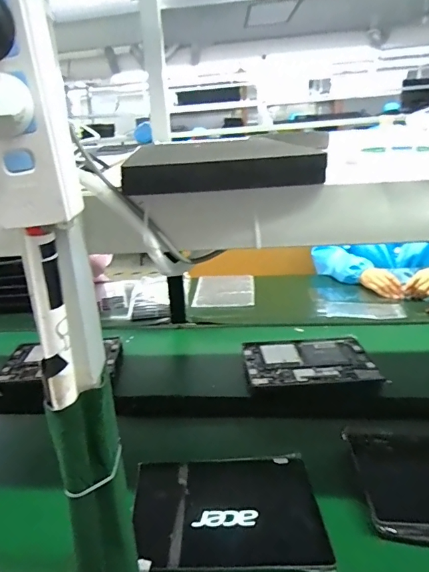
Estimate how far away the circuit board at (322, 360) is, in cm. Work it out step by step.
Edge pixels: (244, 370), (373, 363)
Real size ≈ 27.1 cm
Size in pixels = √((373 − 244)² + (370 − 363)²) = 129 px
Focal length ≈ 410 px
Depth = focal length × real size ÷ size in pixels = 410 × 27.1 ÷ 129 = 86.1 cm
